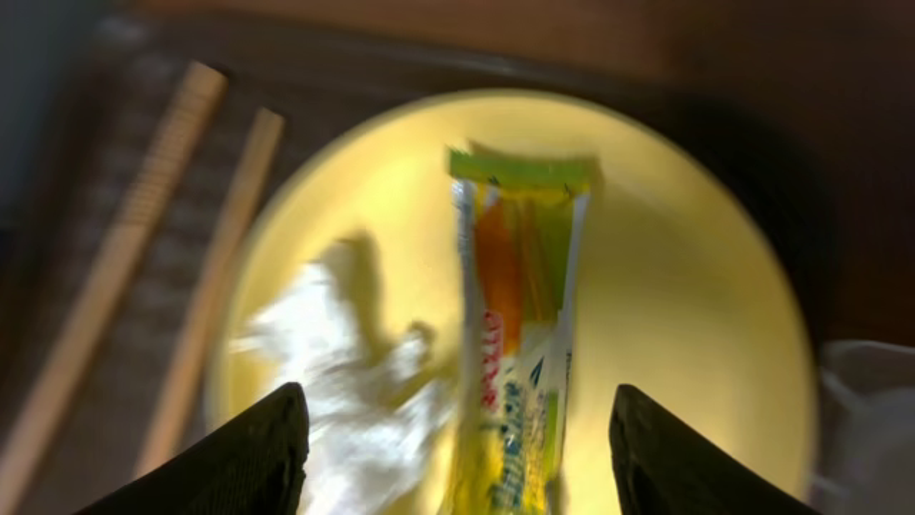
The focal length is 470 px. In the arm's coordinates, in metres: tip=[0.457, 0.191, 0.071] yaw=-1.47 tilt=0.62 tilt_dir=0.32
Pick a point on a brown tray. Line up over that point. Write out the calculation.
Brown tray: at (325, 76)
Spot straight below the gripper: (479, 393)
Offset right in the picture: about -0.066 m
Offset up in the picture: about 0.123 m
Picture right, in the arm's axes = (cos(yaw), sin(yaw)) = (cos(-1.47), sin(-1.47)) = (0.101, -0.995)
Picture up, in the arm's axes = (-sin(yaw), cos(yaw)) = (0.995, 0.101)
Move = offset right * picture right + offset up * picture up = -0.066 * (0.101, -0.995) + 0.123 * (0.995, 0.101) = (0.116, 0.078) m
Target = tip + move = (0.457, 0.191) + (0.116, 0.078) = (0.573, 0.269) m
Length of the move = sqrt(0.116^2 + 0.078^2) = 0.140 m
Lined up to begin with (within 0.02 m)? 0.140 >= 0.02, so no
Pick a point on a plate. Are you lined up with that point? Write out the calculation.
Plate: at (691, 326)
Spot straight below the gripper: (479, 393)
Offset right in the picture: about 0.068 m
Offset up in the picture: about 0.021 m
Picture right, in the arm's axes = (cos(yaw), sin(yaw)) = (cos(-1.47), sin(-1.47)) = (0.101, -0.995)
Picture up, in the arm's axes = (-sin(yaw), cos(yaw)) = (0.995, 0.101)
Move = offset right * picture right + offset up * picture up = 0.068 * (0.101, -0.995) + 0.021 * (0.995, 0.101) = (0.028, -0.066) m
Target = tip + move = (0.457, 0.191) + (0.028, -0.066) = (0.485, 0.125) m
Length of the move = sqrt(0.028^2 + (-0.066)^2) = 0.072 m
Lined up (within 0.02 m)? 0.072 >= 0.02, so no
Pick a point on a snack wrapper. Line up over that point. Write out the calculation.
Snack wrapper: at (519, 195)
Spot straight below the gripper: (479, 393)
Offset right in the picture: about 0.014 m
Offset up in the picture: about 0.065 m
Picture right, in the arm's axes = (cos(yaw), sin(yaw)) = (cos(-1.47), sin(-1.47)) = (0.101, -0.995)
Picture up, in the arm's axes = (-sin(yaw), cos(yaw)) = (0.995, 0.101)
Move = offset right * picture right + offset up * picture up = 0.014 * (0.101, -0.995) + 0.065 * (0.995, 0.101) = (0.066, -0.007) m
Target = tip + move = (0.457, 0.191) + (0.066, -0.007) = (0.523, 0.184) m
Length of the move = sqrt(0.066^2 + (-0.007)^2) = 0.066 m
Lined up to begin with (within 0.02 m)? 0.066 >= 0.02, so no
